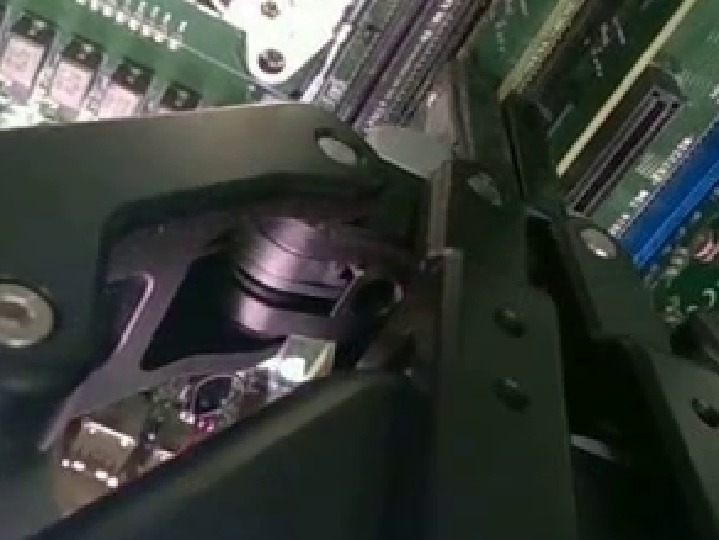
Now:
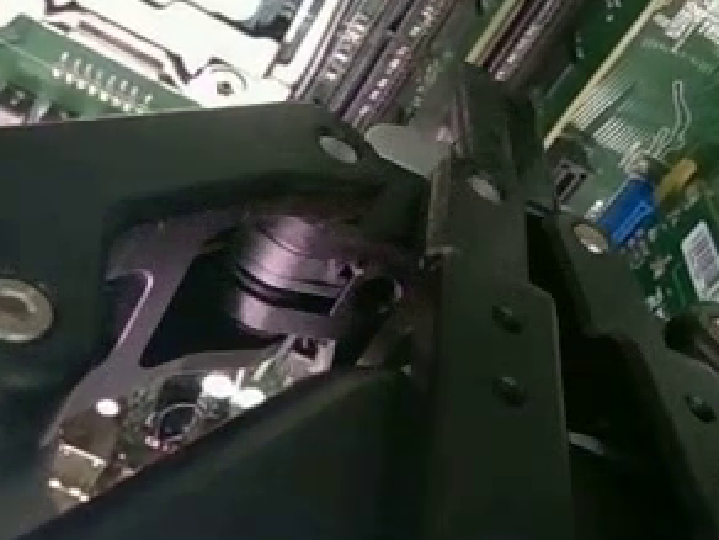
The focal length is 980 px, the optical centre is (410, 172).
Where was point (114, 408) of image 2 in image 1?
hidden
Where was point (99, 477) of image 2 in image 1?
[128, 457]
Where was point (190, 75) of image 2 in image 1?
out of view
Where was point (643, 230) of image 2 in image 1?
out of view
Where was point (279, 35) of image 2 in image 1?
out of view
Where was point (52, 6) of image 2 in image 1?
out of view
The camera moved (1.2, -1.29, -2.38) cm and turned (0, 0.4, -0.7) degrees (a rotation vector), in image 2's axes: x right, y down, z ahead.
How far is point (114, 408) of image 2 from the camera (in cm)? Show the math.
In image 1: hidden, so can't triangulate
Estimated depth: about 26.2 cm
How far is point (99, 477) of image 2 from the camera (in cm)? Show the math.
In image 1: (128, 457)
Lens distortion: small
Without the rotation = (128, 457) rotated by (0, -0.4, 0.7) degrees = (117, 454)
Parallax in y = 454 - 477 = -23 px
Pixels from centre = 454 - 172 = 282 px
Depth = (focal length * move down - pixels from centre * move ahead) / parallax = (980 * (-1.29) - 282 * (-2.38)) / (-23) = (-1264.2 - (-671.16)) / (-23) = -593.04 / (-23) = 25.8 cm
